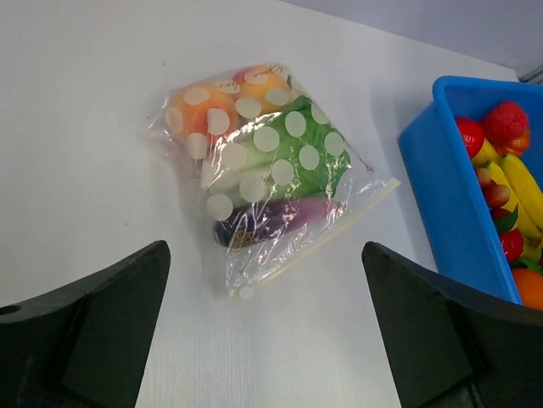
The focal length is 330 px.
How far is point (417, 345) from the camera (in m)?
0.098
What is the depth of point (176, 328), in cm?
37.2
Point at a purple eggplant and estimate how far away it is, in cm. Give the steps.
Position in the image: (257, 223)
Opposite edges: (213, 234), (335, 201)
Size in pixels = sqrt((335 - 213)^2 + (234 - 201)^2) = 126 px
True size: about 15.1 cm
Depth = focal length * true size / size in pixels = 330 * 15.1 / 126 = 39.5 cm
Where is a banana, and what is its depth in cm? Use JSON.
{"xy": [524, 186], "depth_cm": 58.3}
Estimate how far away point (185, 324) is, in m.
0.377
